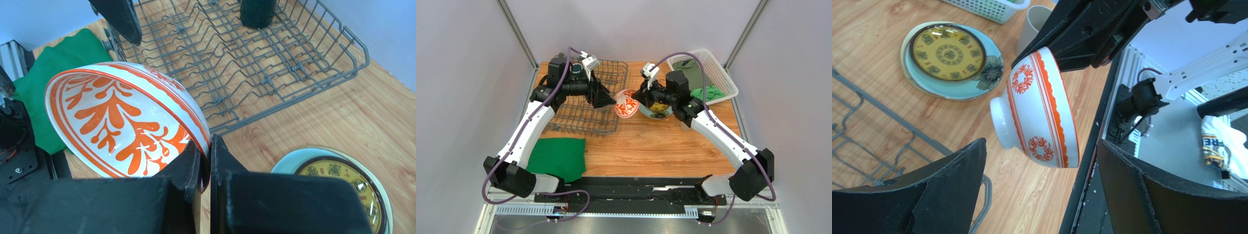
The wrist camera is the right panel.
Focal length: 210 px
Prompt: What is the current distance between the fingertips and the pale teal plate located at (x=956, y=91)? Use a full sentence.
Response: The gap between the jaw tips and the pale teal plate located at (x=956, y=91) is about 33.6 centimetres.

